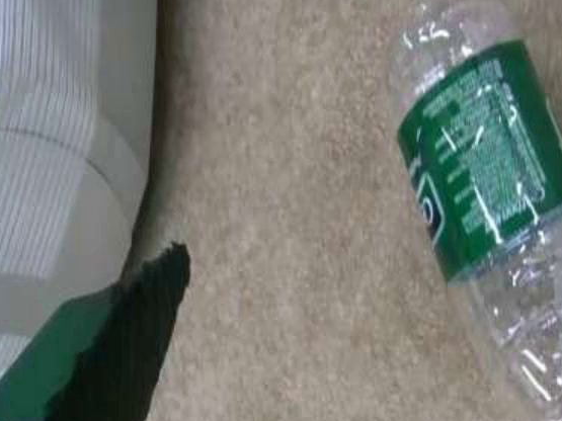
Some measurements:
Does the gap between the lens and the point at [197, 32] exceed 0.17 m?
Yep.
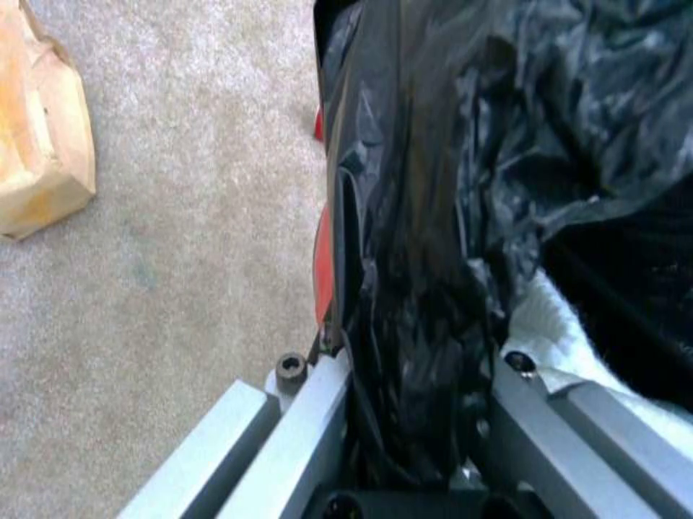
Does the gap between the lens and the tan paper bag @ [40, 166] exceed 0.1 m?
Yep.
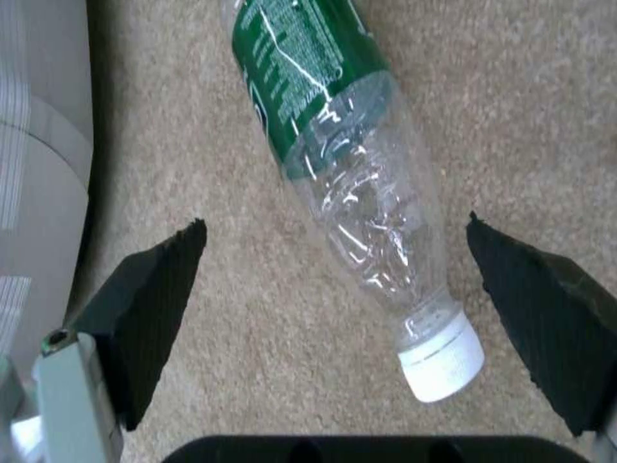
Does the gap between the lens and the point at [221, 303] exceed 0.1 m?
Yep.
